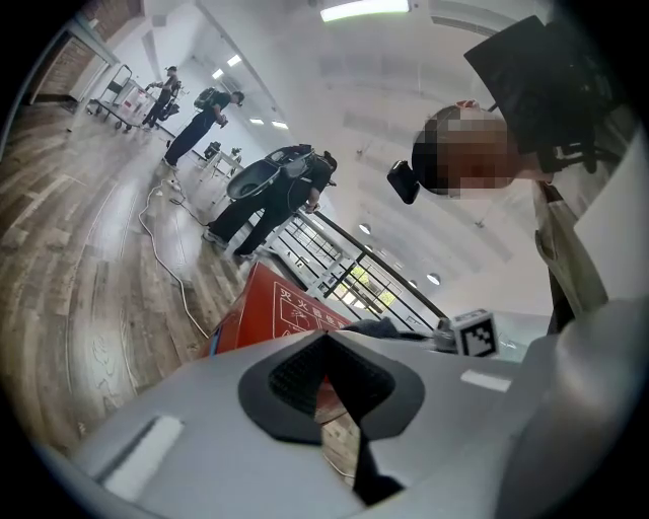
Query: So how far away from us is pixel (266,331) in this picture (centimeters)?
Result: 15.7
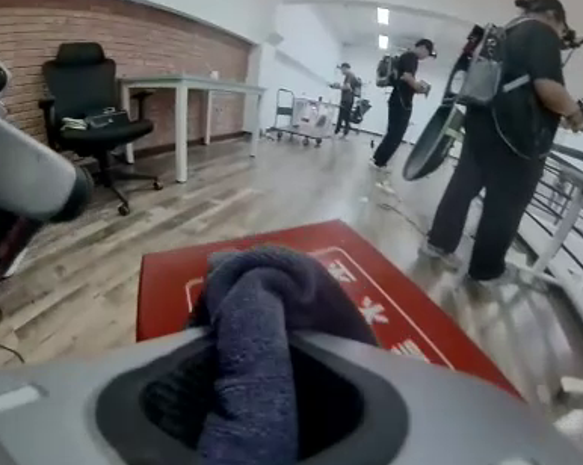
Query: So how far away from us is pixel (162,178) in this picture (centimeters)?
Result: 156.6
